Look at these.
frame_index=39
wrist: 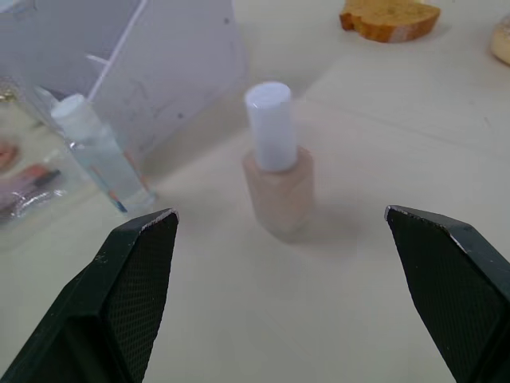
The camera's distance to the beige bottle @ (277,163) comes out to 17 cm.
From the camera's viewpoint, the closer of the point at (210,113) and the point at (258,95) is the point at (258,95).
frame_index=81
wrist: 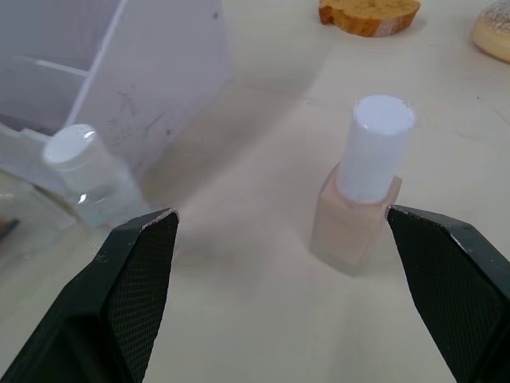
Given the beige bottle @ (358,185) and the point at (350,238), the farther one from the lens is the point at (350,238).
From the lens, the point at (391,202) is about 15 cm away.
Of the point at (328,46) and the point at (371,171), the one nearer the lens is the point at (371,171).
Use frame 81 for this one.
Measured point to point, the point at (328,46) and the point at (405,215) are 29 cm apart.
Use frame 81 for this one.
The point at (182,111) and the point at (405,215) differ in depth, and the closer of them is the point at (405,215).
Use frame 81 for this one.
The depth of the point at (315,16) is 38 cm.
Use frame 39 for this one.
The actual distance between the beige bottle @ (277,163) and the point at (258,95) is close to 4 cm.
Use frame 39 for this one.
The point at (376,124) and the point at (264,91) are 16 cm apart.
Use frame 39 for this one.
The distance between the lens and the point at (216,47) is 32 cm.
